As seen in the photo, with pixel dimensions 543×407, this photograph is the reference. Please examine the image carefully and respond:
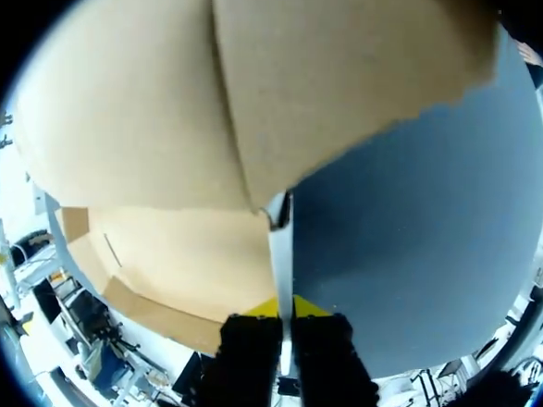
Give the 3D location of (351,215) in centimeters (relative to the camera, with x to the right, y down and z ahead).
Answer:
(5.7, 0.8, 13.1)

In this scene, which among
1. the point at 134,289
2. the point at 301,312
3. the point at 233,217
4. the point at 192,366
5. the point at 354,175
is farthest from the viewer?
the point at 192,366

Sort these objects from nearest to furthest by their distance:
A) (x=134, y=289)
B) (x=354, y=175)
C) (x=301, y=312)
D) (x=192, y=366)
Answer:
(x=301, y=312), (x=354, y=175), (x=134, y=289), (x=192, y=366)

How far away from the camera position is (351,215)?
0.131 m

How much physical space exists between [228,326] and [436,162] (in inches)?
6.87

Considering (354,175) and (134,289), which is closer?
(354,175)

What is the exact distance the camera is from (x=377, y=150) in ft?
0.391

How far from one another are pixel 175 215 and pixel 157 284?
92 millimetres

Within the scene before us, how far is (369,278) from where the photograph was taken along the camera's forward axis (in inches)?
5.32

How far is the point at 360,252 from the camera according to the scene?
0.133 metres

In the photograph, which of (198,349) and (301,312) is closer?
(301,312)

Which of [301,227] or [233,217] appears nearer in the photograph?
[233,217]

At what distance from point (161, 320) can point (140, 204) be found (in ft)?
0.429

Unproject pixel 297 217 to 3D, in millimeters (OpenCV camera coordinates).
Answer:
(19, 10, 139)

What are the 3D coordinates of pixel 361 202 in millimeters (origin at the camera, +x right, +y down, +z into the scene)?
(64, -2, 128)

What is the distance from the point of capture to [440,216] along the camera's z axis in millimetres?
114

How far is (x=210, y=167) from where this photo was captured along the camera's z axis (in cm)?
9.9

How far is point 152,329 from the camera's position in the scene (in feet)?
0.477

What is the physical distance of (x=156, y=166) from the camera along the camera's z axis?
105 mm

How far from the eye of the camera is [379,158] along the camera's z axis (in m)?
0.120

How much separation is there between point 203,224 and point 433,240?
176 mm

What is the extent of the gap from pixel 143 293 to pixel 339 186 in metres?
0.231

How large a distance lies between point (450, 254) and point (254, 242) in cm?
17.3
